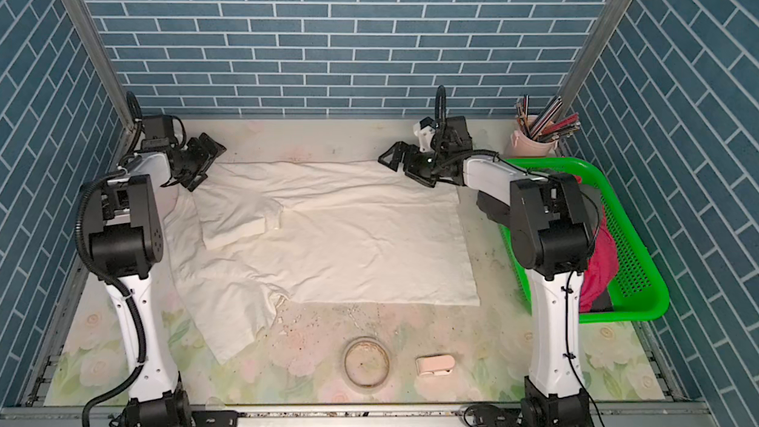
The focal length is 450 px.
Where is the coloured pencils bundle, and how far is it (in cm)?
(547, 122), 107.1 cm
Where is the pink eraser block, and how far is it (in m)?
(427, 364), 0.808 m
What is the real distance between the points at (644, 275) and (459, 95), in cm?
58.9
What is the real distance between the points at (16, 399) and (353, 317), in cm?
64.1
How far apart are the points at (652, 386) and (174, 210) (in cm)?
101.5
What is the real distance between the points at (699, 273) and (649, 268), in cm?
7.9
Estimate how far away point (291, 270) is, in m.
0.941
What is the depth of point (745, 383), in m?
0.707
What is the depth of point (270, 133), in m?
1.218
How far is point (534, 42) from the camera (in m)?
1.091
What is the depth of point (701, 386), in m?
0.800
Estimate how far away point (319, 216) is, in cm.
103.2
